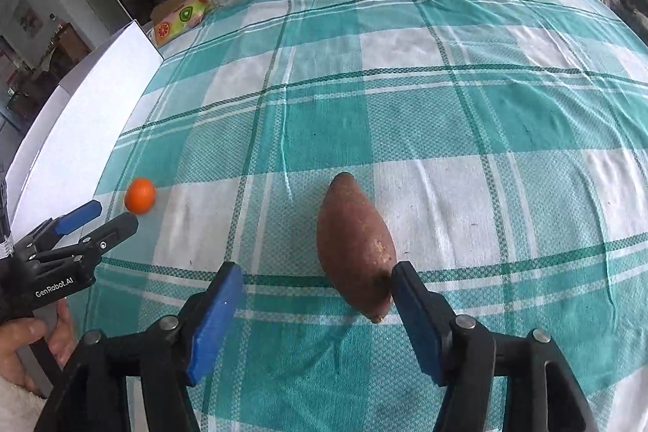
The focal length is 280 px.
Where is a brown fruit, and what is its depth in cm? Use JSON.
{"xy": [357, 255], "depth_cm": 12.4}
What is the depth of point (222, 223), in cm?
19.7
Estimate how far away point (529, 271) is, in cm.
12.3
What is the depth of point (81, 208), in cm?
21.4
